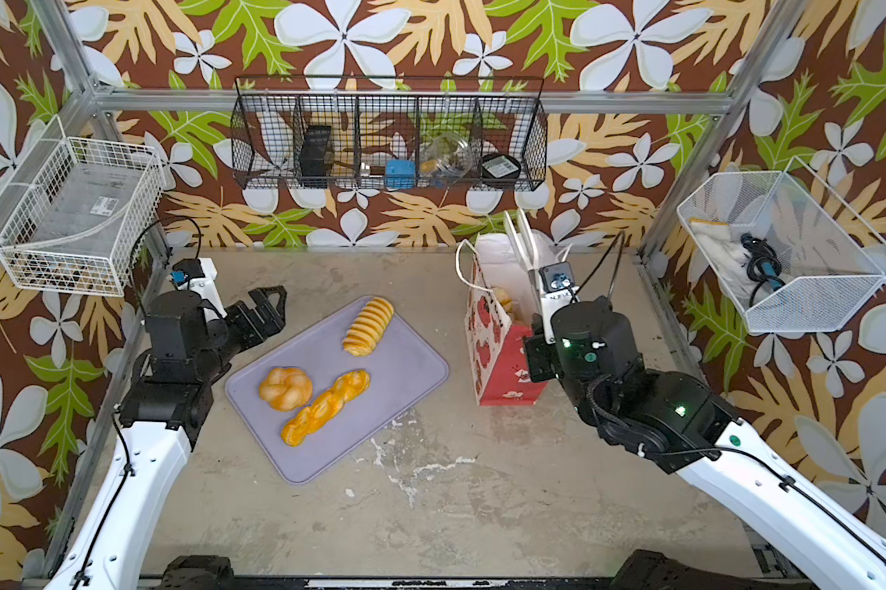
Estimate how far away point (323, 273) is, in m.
1.203
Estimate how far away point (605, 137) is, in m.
1.039
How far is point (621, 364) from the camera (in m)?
0.479
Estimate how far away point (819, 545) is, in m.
0.403
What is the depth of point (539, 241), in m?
0.898
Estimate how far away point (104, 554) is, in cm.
42.5
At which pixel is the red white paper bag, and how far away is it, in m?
(499, 309), 0.795 m
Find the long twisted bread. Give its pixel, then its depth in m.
(348, 384), 0.976 m
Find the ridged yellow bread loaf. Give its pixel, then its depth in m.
(363, 332), 1.032 m
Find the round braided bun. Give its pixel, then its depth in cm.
(283, 389), 95.9 cm
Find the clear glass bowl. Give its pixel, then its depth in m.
(448, 158), 0.978 m
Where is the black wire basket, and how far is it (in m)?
(317, 134), 0.994 m
